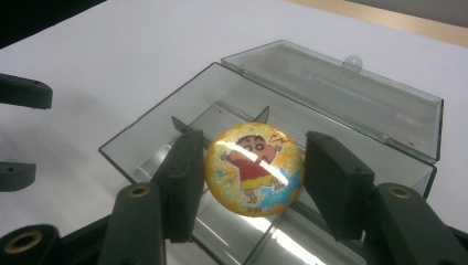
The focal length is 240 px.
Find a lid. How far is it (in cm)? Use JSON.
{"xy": [392, 113], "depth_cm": 23.3}
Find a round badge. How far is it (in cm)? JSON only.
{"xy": [254, 161], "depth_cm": 8.8}
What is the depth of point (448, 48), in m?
0.291
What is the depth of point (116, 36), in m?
0.342
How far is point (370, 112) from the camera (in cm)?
23.5
